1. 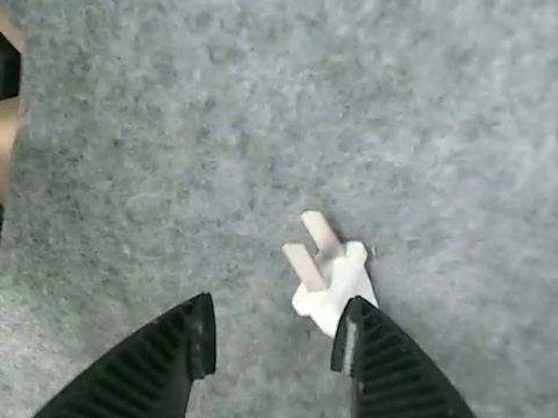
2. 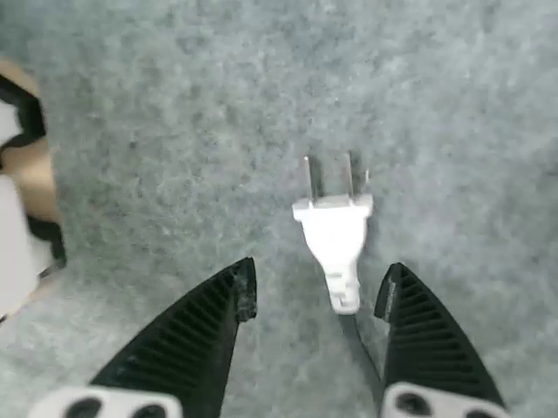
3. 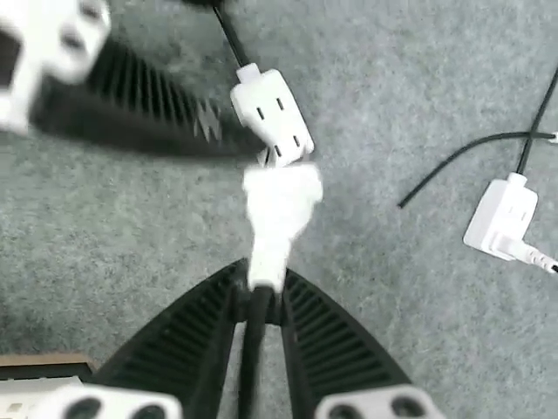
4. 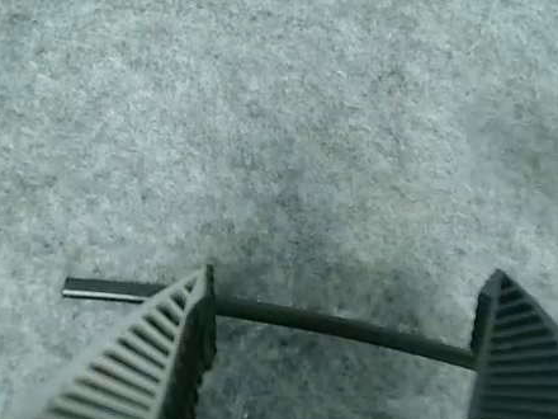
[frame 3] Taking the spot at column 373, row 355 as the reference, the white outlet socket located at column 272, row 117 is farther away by 114 mm.
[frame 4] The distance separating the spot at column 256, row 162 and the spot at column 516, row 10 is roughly 152 mm.
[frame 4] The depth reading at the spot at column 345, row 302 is 177 mm.
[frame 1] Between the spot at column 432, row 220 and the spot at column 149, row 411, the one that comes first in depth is the spot at column 149, row 411.
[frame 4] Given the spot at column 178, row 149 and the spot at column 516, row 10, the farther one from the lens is the spot at column 516, row 10.
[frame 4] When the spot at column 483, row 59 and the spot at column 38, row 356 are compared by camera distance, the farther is the spot at column 483, row 59.
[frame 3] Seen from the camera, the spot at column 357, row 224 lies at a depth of 242 mm.
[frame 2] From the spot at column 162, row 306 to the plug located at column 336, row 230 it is 84 mm.
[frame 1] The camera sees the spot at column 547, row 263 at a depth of 139 mm.
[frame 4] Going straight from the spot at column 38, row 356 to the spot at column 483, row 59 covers 197 mm.
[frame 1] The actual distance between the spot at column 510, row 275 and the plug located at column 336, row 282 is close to 45 mm.
